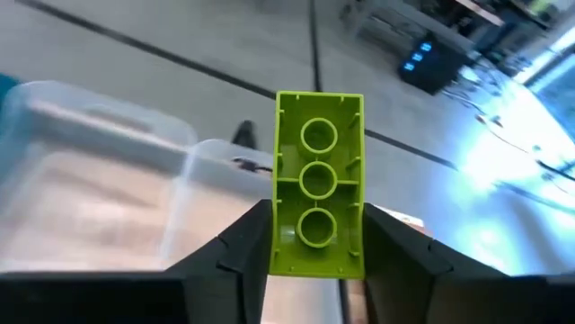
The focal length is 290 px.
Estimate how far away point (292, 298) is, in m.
0.31
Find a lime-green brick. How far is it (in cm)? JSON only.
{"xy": [318, 148], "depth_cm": 11.4}
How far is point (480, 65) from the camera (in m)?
4.08
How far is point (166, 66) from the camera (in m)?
1.70
